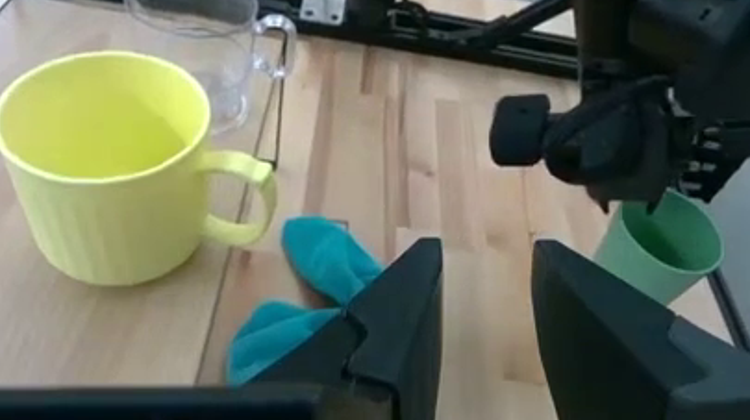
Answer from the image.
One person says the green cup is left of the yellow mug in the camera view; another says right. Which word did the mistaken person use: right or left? Left.
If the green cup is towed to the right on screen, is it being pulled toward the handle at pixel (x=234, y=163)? No.
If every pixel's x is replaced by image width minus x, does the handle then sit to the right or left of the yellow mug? Left.
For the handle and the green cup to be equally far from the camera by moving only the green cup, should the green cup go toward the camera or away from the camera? Toward the camera.
